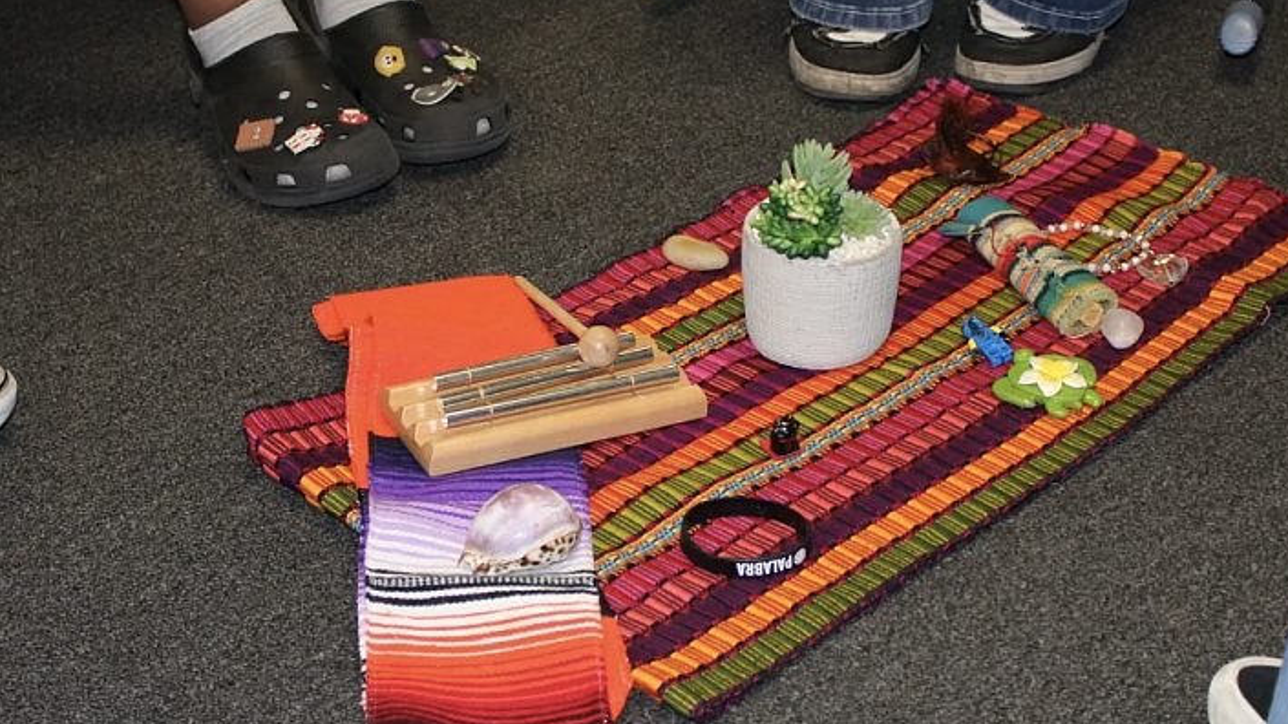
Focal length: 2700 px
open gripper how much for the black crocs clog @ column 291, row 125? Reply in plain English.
The black crocs clog @ column 291, row 125 is roughly 10.1 centimetres across.
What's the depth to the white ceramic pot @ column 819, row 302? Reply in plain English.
The camera is separated from the white ceramic pot @ column 819, row 302 by 154.0 centimetres.
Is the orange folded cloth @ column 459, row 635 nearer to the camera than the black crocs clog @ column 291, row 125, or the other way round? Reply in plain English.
From the camera's viewpoint, the closer of the black crocs clog @ column 291, row 125 and the orange folded cloth @ column 459, row 635 is the orange folded cloth.
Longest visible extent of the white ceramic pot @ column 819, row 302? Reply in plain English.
From one end to the other, the white ceramic pot @ column 819, row 302 is roughly 8.9 centimetres.
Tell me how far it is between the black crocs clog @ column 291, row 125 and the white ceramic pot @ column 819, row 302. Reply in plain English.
Taking depth into account, the black crocs clog @ column 291, row 125 and the white ceramic pot @ column 819, row 302 are 43.1 centimetres apart.
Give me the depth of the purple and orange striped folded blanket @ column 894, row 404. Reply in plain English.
In camera coordinates, the purple and orange striped folded blanket @ column 894, row 404 has a depth of 155.4 centimetres.
